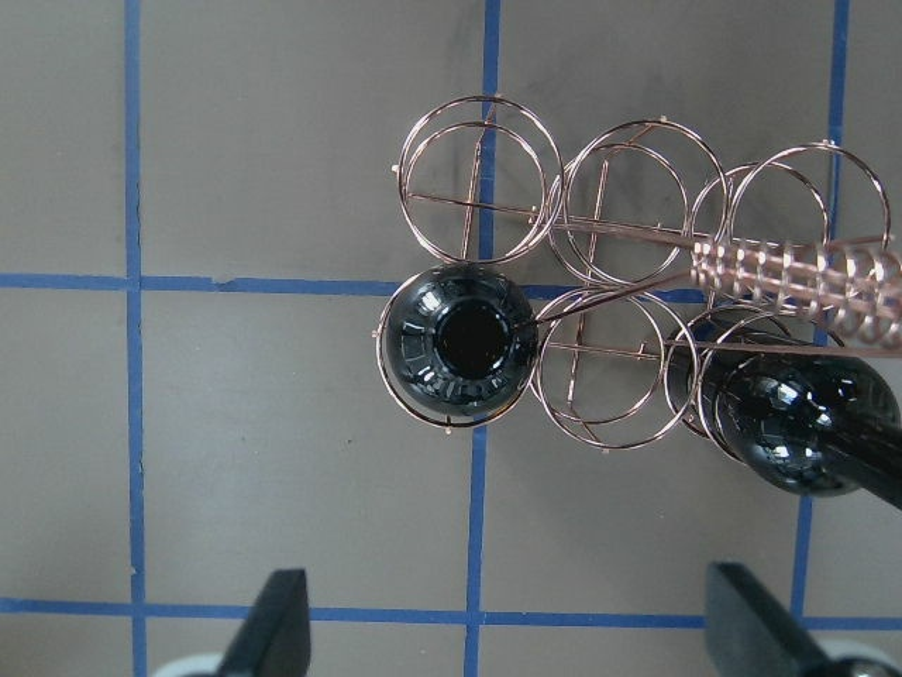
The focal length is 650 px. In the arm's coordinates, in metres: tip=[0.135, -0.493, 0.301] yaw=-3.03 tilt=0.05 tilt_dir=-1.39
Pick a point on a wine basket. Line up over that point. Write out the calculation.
Wine basket: at (770, 268)
Going straight down, the gripper lands at: (474, 403)
Offset right in the image ≈ 0.056 m
Offset up in the image ≈ 0.074 m
Image right, in the arm's axes = (cos(yaw), sin(yaw)) = (cos(-3.03), sin(-3.03)) = (-0.994, -0.111)
Image up, in the arm's axes = (-sin(yaw), cos(yaw)) = (0.111, -0.994)
Move = offset right · image right + offset up · image up = 0.056 · (-0.994, -0.111) + 0.074 · (0.111, -0.994) = (-0.047, -0.080) m
New position = tip + move = (0.135, -0.493) + (-0.047, -0.080) = (0.088, -0.573) m
Length of the move = √((-0.047)² + (-0.080)²) = 0.093 m
Lined up to begin with (within 0.02 m)? 0.093 ≥ 0.02, so no
